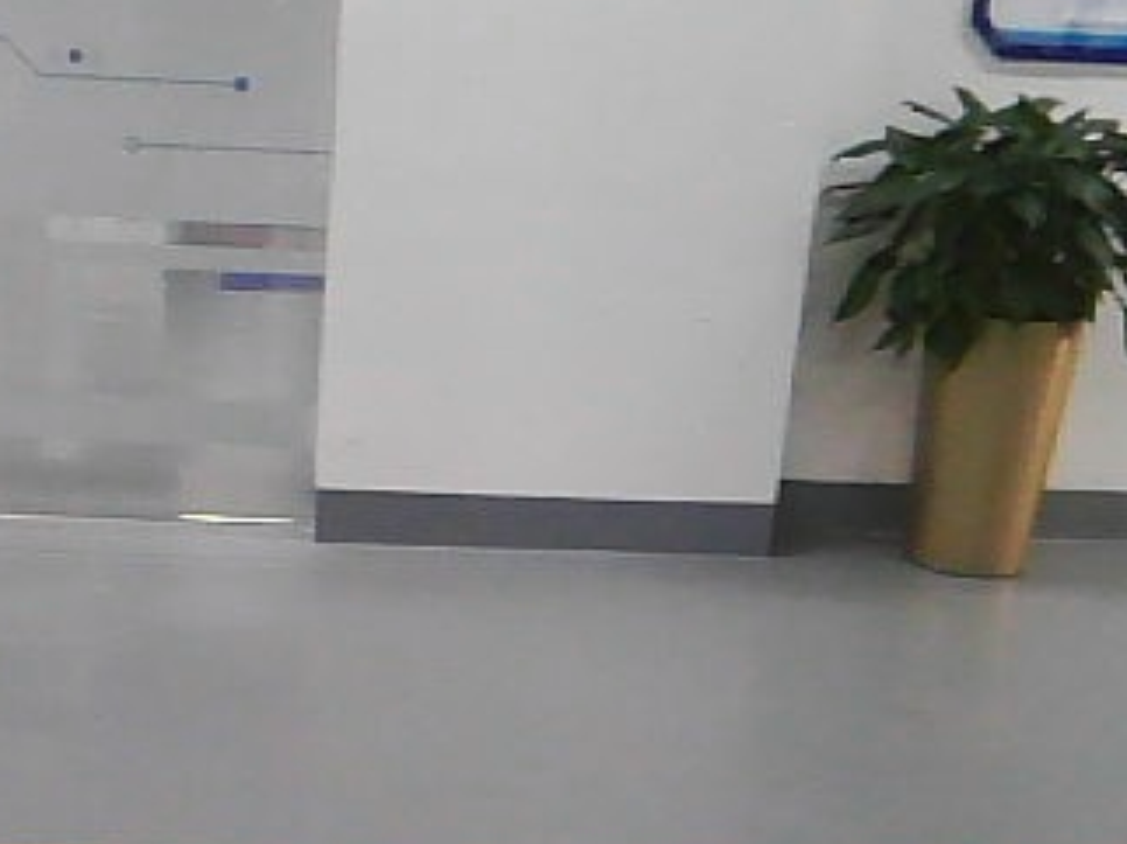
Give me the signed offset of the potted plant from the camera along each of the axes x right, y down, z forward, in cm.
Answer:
125.6, -61.7, 324.8
